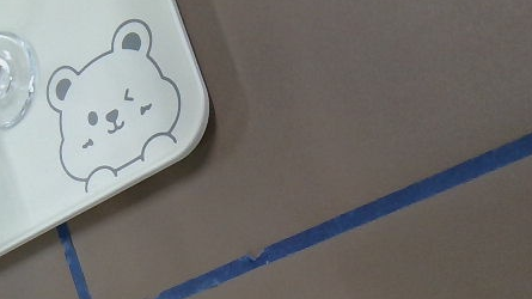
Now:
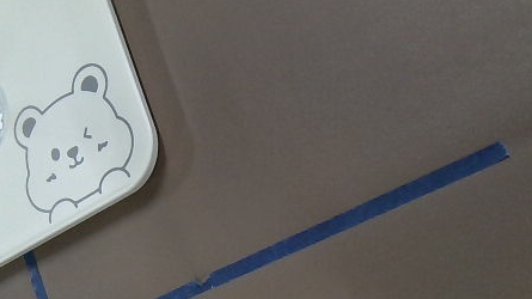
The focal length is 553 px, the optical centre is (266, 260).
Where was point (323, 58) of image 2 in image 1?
[398, 11]
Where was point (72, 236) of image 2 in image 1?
[110, 206]
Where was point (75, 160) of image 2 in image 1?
[115, 125]
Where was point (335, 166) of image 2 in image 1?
[410, 131]
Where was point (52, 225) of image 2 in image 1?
[88, 195]
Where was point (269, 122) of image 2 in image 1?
[335, 82]
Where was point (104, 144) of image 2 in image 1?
[148, 106]
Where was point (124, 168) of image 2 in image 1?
[170, 133]
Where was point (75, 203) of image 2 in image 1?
[115, 172]
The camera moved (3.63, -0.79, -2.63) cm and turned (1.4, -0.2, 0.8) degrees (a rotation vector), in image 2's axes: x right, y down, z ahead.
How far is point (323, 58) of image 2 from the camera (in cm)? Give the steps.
Same point in image 1: (398, 11)
Lens distortion: small
With the camera's turn undone = (398, 11) rotated by (-1.4, 0.2, -0.8) degrees = (395, 25)
Parallax in x = 395 - 323 = 72 px
Pixels from centre = 395 - 266 = 129 px
Depth = (focal length · move right - pixels from centre · move ahead) / parallax = (553 · 3.63 - 129 · (-2.63)) / 72 = (2007.39 - (-339.27)) / 72 = 2346.66 / 72 = 32.6 cm
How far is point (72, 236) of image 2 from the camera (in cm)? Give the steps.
Same point in image 1: (110, 206)
Lens distortion: small
With the camera's turn undone = (110, 206) rotated by (-1.4, 0.2, -0.8) degrees = (112, 222)
Parallax in x = 112 - 72 = 40 px
Pixels from centre = 112 - 266 = -154 px
Depth = (focal length · move right - pixels from centre · move ahead) / parallax = (553 · 3.63 - (-154) · (-2.63)) / 40 = (2007.39 - 405.02) / 40 = 1602.37 / 40 = 40.1 cm
